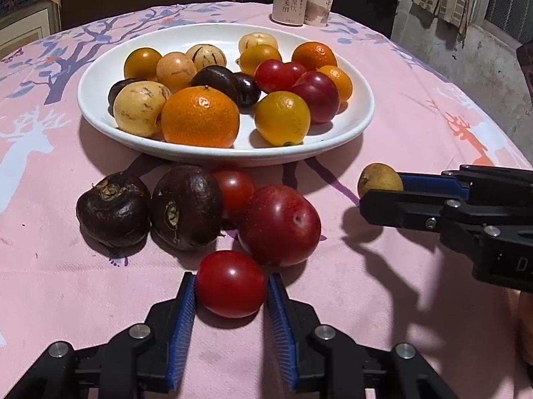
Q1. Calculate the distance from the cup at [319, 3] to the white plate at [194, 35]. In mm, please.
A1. Somewhere around 327 millimeters.

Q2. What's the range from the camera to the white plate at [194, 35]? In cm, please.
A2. 27.4 centimeters from the camera.

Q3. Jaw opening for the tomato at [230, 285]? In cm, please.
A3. That'd be about 2.9 centimeters.

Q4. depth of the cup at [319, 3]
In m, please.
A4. I'd say 0.399 meters.

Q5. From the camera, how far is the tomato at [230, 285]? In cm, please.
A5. Its depth is about 10.4 centimeters.

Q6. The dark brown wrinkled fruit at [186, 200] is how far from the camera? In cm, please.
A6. About 12.0 centimeters.

